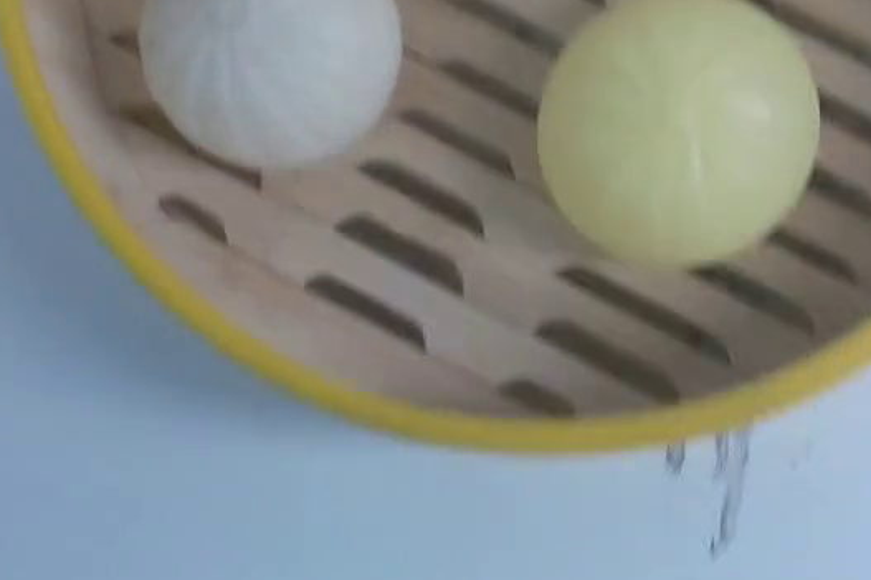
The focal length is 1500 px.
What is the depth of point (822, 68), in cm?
30.9
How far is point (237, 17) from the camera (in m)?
0.287
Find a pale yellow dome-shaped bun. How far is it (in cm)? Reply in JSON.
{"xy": [678, 134], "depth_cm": 27.7}
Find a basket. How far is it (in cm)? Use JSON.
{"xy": [390, 278], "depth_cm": 32.1}
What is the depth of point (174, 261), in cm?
29.9
